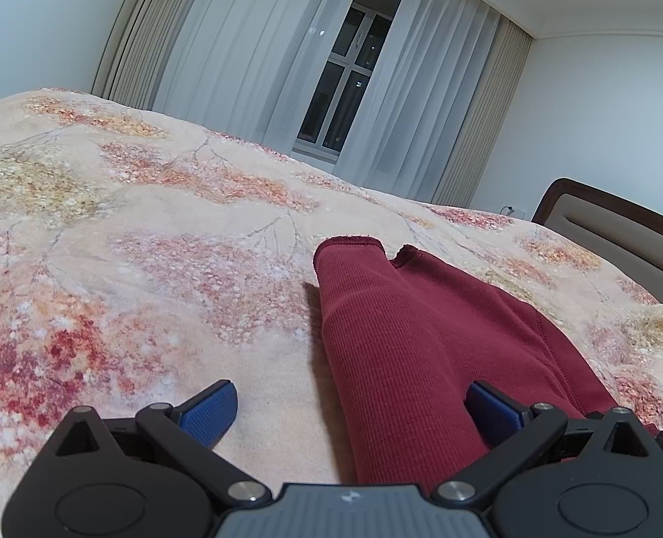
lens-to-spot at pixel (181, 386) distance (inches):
5.6
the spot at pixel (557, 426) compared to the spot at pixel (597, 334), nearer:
spot at pixel (557, 426)
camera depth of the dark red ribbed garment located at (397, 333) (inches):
6.2
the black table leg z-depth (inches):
Black table leg not found.
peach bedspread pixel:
(131, 256)
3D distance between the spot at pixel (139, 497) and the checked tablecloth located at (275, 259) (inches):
No checked tablecloth in this image.
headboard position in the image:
(638, 237)
